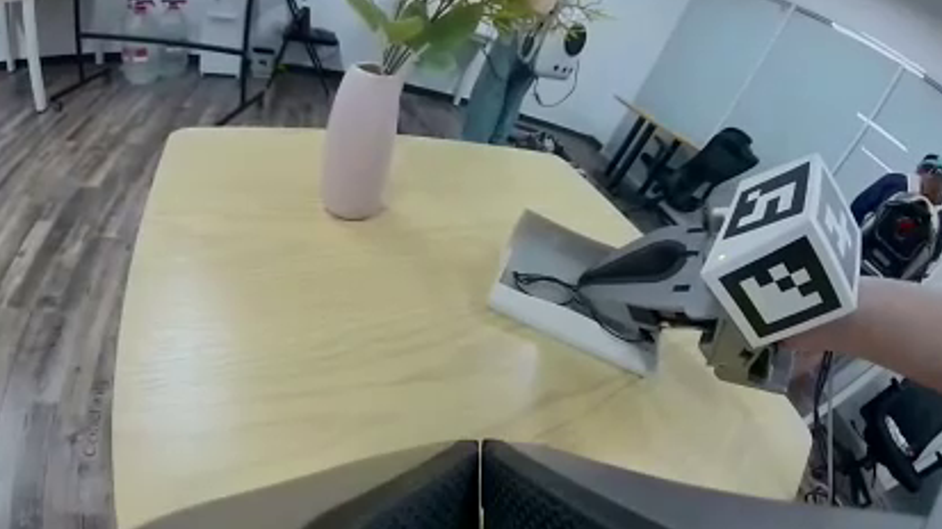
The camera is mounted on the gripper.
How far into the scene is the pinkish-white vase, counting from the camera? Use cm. The pinkish-white vase lies at roughly 25.0 cm from the camera.
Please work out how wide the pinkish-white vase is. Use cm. The width of the pinkish-white vase is 5.3 cm.
